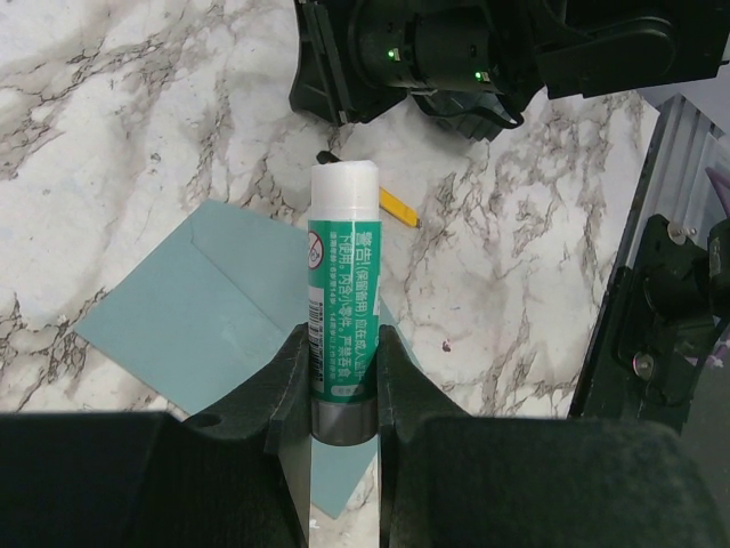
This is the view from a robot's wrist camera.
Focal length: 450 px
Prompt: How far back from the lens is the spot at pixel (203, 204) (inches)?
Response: roughly 13.4 in

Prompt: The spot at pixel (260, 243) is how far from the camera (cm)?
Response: roughly 34.8 cm

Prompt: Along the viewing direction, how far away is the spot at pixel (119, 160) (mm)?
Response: roughly 325 mm

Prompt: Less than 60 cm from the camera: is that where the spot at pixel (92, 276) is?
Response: yes

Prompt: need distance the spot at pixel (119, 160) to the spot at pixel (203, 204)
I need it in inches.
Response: roughly 2.6 in

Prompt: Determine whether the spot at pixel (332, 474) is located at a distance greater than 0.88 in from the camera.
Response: yes

